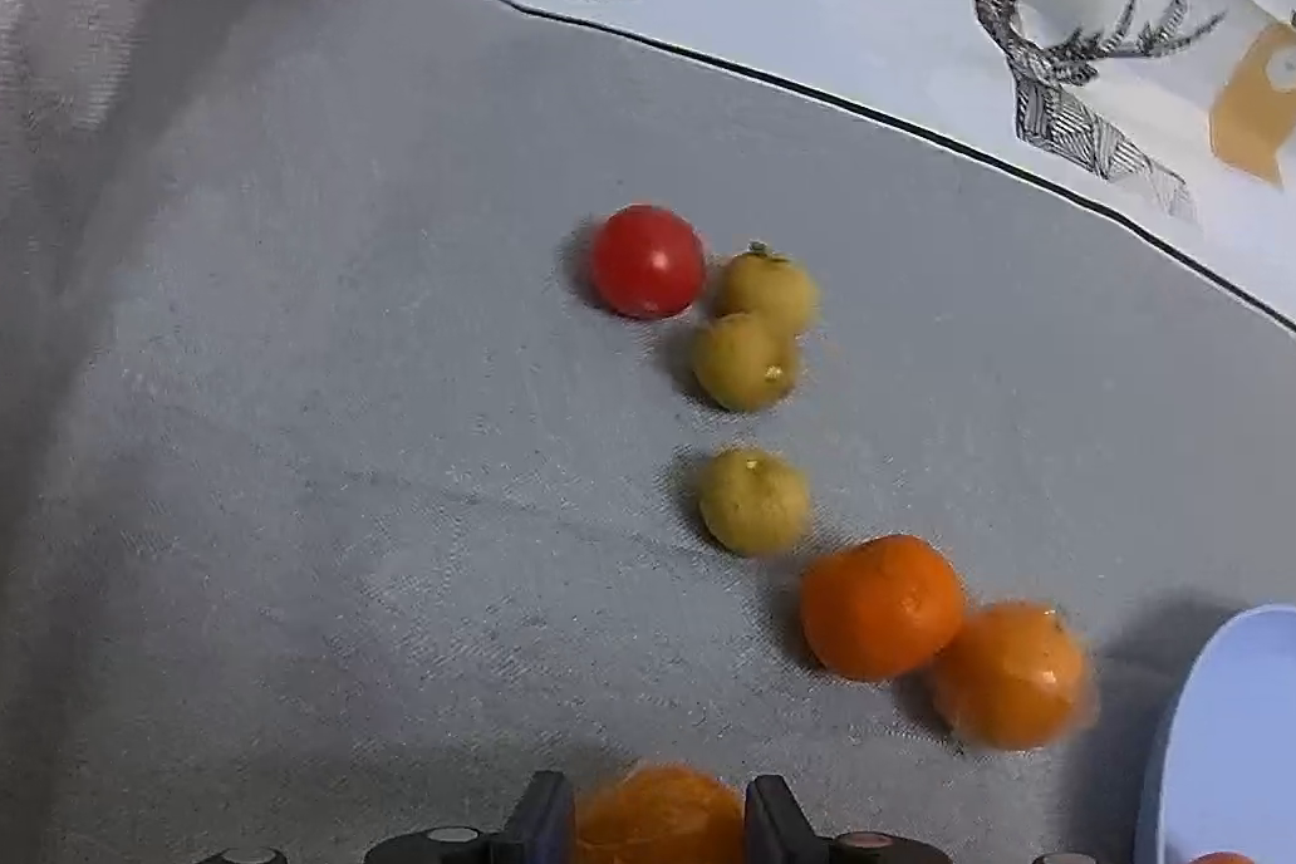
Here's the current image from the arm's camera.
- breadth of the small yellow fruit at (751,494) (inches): 1
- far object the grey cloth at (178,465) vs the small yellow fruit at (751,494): small yellow fruit
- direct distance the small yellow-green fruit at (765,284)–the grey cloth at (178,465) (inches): 6
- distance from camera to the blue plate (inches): 11
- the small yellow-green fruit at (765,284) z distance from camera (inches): 10
